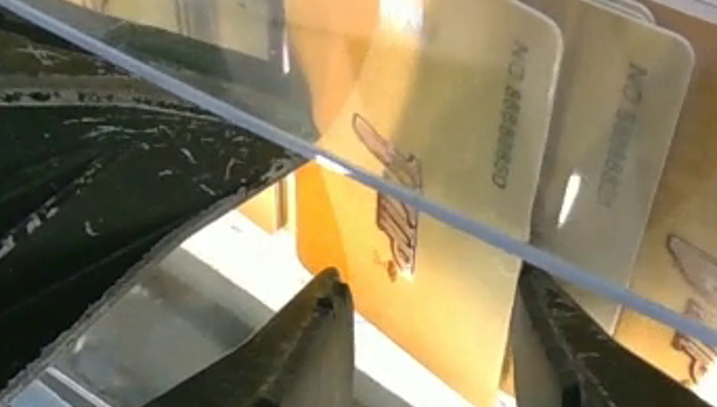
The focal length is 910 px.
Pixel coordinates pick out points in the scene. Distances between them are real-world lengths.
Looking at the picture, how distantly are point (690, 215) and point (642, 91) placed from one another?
1.9 centimetres

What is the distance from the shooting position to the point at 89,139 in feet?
0.428

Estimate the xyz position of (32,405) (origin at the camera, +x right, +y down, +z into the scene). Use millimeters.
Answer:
(-148, 92, 431)

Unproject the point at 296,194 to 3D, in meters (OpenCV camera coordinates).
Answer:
(-0.012, -0.002, 0.176)

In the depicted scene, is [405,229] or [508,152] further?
[405,229]

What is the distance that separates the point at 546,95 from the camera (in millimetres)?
122

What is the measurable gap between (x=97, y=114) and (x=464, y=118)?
0.051 metres

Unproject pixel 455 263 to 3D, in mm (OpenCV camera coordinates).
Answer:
(17, 10, 155)

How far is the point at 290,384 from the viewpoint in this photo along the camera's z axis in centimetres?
9.6

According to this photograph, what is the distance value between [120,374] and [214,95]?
0.231m

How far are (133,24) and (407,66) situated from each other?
0.046 meters

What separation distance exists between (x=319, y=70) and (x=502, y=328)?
0.055 m

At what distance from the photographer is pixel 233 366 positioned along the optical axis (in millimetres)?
105

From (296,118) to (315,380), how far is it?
0.057m

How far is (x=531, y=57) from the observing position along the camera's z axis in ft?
0.395

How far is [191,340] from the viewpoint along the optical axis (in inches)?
11.42

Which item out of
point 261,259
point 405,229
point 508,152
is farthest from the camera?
point 261,259

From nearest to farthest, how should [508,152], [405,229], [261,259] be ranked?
[508,152] → [405,229] → [261,259]

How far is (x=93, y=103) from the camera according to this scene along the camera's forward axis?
127mm

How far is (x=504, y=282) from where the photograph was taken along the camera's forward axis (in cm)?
15.1

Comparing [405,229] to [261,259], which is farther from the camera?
[261,259]

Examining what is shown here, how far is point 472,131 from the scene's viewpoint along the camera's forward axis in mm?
130
